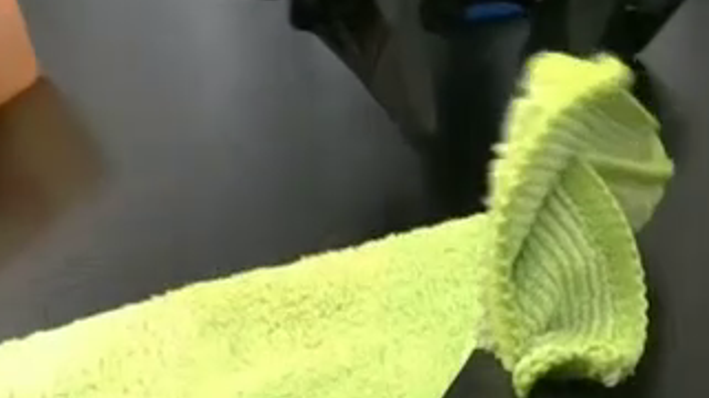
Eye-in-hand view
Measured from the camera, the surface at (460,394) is 8.6 cm away.
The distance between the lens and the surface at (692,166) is 22.9 cm.
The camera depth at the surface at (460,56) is 33.5 cm.
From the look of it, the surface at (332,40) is 25.8 cm from the camera.
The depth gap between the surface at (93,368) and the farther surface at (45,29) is 28.5 cm.
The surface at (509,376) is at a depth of 9.2 cm.
